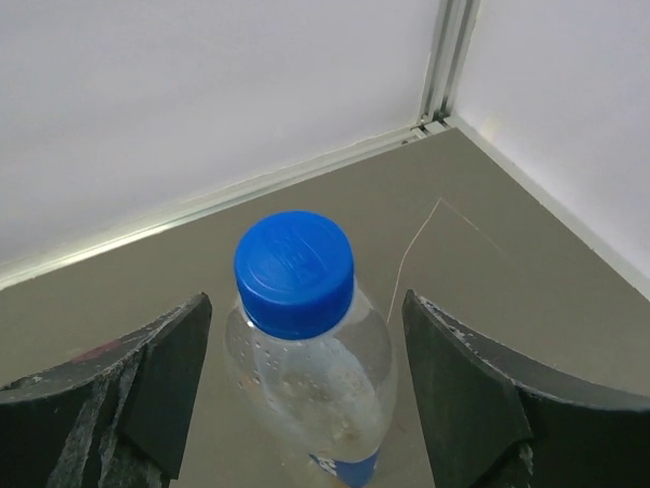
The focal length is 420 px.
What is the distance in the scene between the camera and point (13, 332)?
34.1 centimetres

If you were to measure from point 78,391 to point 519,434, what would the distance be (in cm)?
7.3

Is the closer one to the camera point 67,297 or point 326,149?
point 67,297

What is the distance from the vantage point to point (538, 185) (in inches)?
18.34

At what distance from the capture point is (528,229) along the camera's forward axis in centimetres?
41.1

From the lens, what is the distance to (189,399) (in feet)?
0.415

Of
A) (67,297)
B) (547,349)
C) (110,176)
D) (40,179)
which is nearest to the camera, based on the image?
(547,349)

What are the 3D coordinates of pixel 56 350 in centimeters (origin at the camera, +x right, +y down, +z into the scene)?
(-21.6, 8.6, 33.1)

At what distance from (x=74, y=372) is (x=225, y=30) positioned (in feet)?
1.220

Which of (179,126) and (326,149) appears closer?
(179,126)

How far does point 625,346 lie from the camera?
13.30 inches

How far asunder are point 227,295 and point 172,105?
0.642 feet

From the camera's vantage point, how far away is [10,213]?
1.338 feet

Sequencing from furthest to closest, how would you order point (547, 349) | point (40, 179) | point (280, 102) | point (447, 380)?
point (280, 102), point (40, 179), point (547, 349), point (447, 380)

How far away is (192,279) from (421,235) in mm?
217

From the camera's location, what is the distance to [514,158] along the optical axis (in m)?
0.486

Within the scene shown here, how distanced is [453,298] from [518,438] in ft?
1.004

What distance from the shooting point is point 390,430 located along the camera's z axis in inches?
11.70

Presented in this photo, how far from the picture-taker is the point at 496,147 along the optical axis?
20.01 inches

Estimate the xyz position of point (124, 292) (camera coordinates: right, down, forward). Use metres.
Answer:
(-0.176, 0.042, 0.365)

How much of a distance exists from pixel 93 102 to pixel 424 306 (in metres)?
0.368

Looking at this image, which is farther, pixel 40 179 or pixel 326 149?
pixel 326 149

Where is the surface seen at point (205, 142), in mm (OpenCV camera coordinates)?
(-130, -110, 454)
